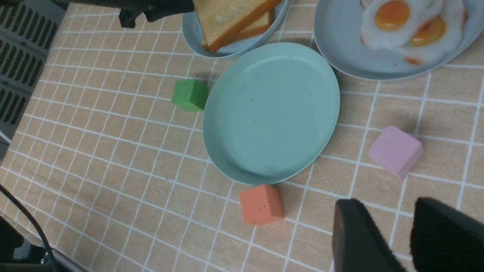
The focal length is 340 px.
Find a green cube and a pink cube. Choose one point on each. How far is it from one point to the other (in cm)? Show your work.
Green cube: at (190, 93), depth ≈ 47.3 cm
Pink cube: at (395, 151), depth ≈ 31.9 cm
Offset across the image ≈ 23.0 cm
Depth offset = 47.3 - 31.9 = 15.4 cm
Straight-line distance = √(offset across the image² + depth offset²) = √(23.0² + 15.4²) = 27.7 cm
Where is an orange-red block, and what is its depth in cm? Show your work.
Pixel: (261, 204)
Edge pixels: (241, 209), (280, 200)
Size in pixels = √((280 - 241)² + (209 - 200)²) = 40 px
Physical size ≈ 4.5 cm
Depth = focal length × physical size / size in pixels = 340 × 4.5 / 40 = 38.2 cm
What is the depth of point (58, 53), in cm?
74.5
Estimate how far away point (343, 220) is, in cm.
9.6
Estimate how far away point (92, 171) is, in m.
0.573
